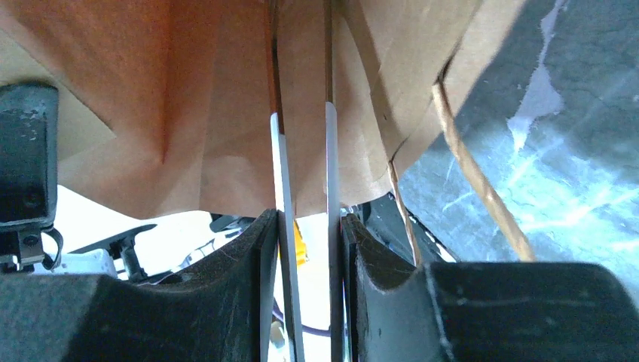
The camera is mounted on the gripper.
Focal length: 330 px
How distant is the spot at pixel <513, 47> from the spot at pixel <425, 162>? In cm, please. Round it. Somewhere around 10 cm.
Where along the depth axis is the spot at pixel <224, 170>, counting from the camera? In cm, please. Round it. 21 cm, roughly.
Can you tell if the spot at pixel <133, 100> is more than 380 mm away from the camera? No
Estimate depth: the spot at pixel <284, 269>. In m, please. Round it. I'd say 0.13 m.
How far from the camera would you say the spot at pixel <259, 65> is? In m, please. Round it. It's 0.19 m away.
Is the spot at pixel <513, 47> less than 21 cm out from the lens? Yes
